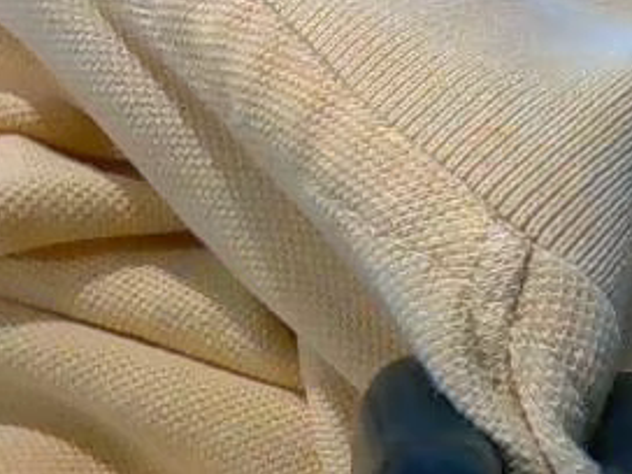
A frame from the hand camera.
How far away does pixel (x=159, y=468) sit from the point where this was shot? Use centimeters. Somewhere near 11.5 cm.
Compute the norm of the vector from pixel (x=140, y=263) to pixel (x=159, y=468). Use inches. That's roughly 1.0 in.
